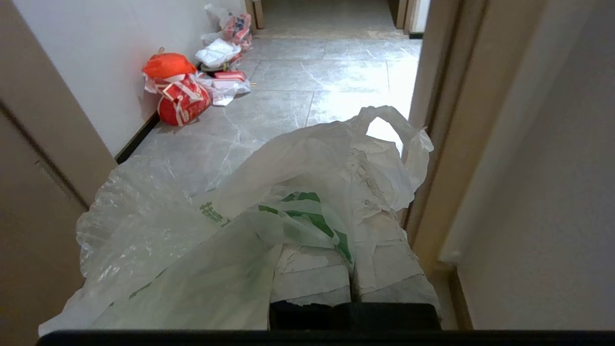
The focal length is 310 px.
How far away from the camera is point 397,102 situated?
1585 millimetres

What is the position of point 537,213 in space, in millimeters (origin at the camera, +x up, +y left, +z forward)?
(-62, -367, 491)

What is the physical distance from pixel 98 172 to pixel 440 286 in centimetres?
111.5

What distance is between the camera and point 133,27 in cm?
132.8

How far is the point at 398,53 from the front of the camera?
6.604 ft

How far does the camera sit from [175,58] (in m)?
1.398

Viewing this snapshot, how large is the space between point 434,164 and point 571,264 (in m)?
0.262

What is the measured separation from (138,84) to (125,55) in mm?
137

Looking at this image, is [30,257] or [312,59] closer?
[30,257]

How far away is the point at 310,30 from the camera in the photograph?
239.8 centimetres

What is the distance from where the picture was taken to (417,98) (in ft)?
2.287

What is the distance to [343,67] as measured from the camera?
1901 mm

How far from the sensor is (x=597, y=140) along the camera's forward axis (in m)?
0.380

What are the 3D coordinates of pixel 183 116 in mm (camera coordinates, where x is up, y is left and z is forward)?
(281, 599, 1492)

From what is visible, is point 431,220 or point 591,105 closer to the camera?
point 591,105

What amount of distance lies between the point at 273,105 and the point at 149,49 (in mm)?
625

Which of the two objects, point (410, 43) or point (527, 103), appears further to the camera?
point (410, 43)

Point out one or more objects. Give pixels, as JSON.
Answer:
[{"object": "trash bag", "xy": [269, 192]}]
